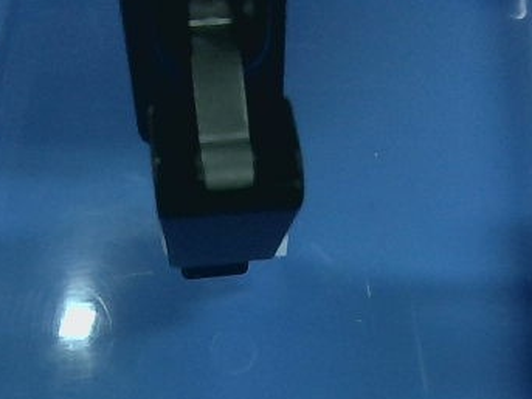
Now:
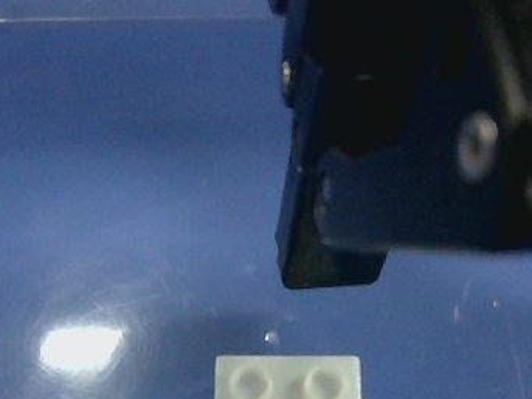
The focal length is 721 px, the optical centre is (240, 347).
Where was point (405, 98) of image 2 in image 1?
moved
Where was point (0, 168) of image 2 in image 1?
[44, 67]
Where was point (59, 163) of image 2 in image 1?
[84, 64]
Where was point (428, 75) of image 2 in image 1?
moved
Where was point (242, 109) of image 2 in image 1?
hidden
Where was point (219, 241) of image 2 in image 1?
hidden
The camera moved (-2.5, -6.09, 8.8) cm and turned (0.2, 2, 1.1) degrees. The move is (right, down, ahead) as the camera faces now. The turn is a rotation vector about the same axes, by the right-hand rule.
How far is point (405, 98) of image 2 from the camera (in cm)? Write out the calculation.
Match in image 1: it moved, so can't triangulate
Estimated depth ≈ 6.9 cm
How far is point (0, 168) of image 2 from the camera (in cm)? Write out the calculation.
Match in image 1: (44, 67)
Lens distortion: small
Without the rotation = (44, 67) rotated by (-0.2, -2, -1.1) degrees = (12, 71)
Shift in y = 71 - 168 = -97 px
Pixels from centre = 71 - 347 = -276 px
Depth = (focal length * move down - pixels from centre * move ahead) / shift = (721 * (-6.09) - (-276) * 8.8) / (-97) = (-4390.89 - (-2428.8)) / (-97) = -1962.09 / (-97) = 20.2 cm
